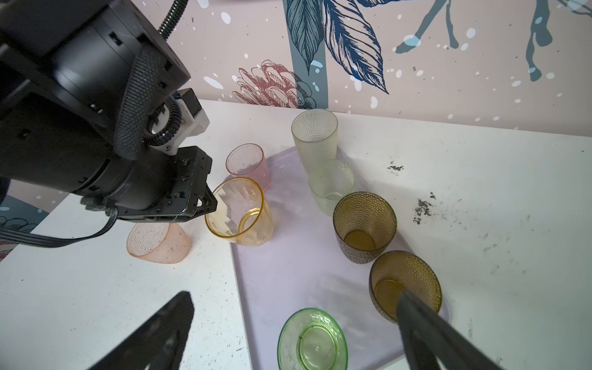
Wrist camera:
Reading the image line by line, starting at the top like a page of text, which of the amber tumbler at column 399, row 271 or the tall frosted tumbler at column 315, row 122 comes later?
the amber tumbler

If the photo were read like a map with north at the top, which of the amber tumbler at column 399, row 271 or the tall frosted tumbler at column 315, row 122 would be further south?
the amber tumbler

